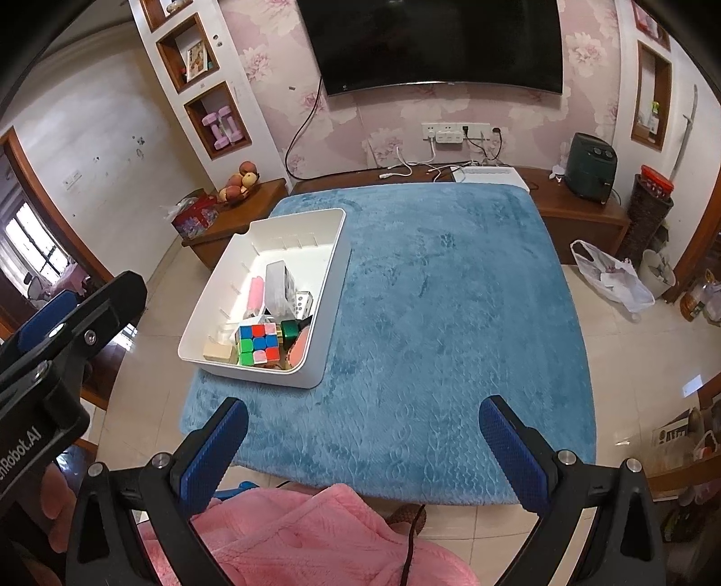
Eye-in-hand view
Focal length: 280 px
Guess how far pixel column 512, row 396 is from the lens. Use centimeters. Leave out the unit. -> 32.9
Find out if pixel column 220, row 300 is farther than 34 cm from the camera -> Yes.
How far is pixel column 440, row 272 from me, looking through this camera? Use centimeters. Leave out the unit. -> 46.9
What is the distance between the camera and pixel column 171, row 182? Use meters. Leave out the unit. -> 1.971
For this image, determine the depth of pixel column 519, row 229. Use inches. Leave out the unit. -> 19.2
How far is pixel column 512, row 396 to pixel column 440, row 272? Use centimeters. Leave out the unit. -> 24.3
